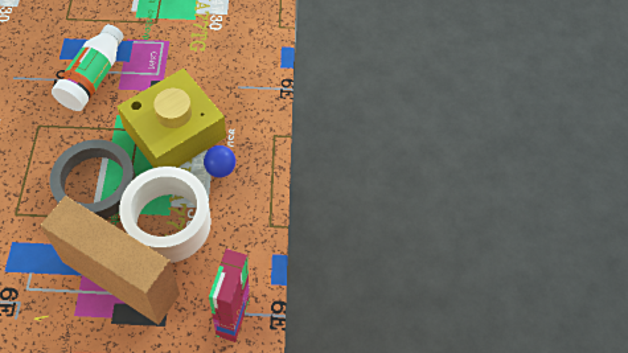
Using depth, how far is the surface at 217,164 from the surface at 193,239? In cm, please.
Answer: 10.0 centimeters.
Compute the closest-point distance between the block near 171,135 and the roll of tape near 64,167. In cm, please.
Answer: 2.0 centimeters.
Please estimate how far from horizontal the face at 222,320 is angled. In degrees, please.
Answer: 90°.
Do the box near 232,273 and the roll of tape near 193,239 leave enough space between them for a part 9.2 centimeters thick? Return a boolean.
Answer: False
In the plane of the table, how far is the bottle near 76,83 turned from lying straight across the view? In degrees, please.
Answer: 69°.
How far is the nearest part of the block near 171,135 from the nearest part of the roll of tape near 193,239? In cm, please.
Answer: 1.2 centimeters.
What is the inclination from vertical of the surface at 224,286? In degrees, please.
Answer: 90°.
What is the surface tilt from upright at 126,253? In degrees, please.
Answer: 90°.
